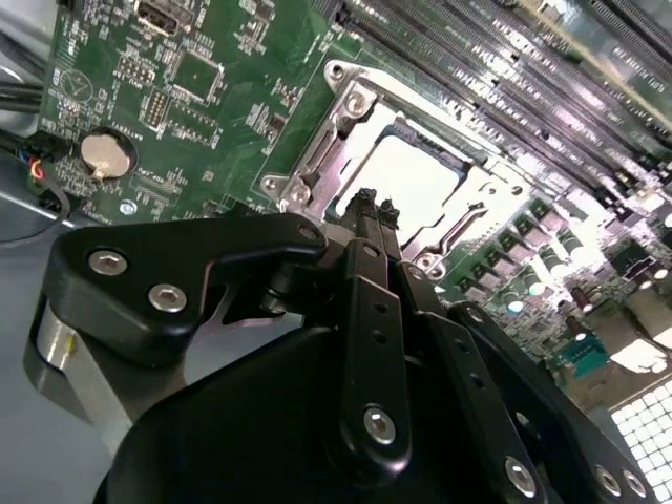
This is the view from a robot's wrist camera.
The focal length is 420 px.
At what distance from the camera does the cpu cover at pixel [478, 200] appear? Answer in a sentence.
Its depth is about 18.4 cm.
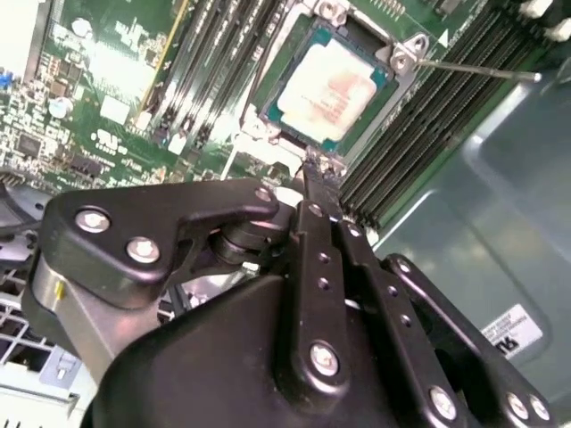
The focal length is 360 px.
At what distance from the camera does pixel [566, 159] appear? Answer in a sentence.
Its depth is about 16.0 cm.
